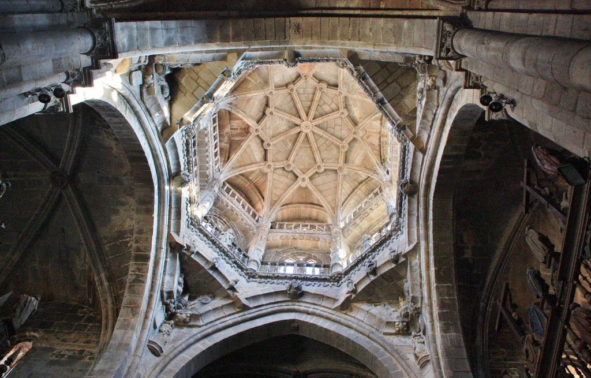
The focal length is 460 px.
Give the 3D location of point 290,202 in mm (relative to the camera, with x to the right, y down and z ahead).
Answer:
(-301, 760, 25312)

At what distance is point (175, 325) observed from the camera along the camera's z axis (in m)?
12.6

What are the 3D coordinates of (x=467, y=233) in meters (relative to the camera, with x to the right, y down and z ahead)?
(4.53, 1.17, 12.16)

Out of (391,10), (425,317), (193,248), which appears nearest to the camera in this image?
(391,10)

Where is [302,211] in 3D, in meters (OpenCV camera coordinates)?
(0.36, 1.23, 25.22)

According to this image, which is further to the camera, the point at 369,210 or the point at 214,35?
the point at 369,210

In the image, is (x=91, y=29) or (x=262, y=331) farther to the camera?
(x=262, y=331)

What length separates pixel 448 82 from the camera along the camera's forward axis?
33.4ft

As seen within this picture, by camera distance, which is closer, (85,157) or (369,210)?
(85,157)

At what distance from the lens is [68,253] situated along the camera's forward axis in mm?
13492

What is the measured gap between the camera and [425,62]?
33.5 feet

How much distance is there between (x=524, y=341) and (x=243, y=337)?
7724 millimetres

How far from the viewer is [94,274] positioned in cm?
1314

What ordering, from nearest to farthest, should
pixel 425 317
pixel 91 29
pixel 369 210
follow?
pixel 91 29
pixel 425 317
pixel 369 210

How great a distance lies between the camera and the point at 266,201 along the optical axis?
23859 mm

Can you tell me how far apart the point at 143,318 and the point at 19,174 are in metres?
5.58

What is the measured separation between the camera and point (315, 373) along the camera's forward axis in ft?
43.1

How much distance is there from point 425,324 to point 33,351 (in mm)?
10040

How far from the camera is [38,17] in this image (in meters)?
6.80

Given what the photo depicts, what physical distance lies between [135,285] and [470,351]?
8.59 meters

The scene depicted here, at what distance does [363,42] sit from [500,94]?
153 inches

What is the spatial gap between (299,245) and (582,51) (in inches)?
688

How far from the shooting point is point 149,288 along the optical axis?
1217 centimetres
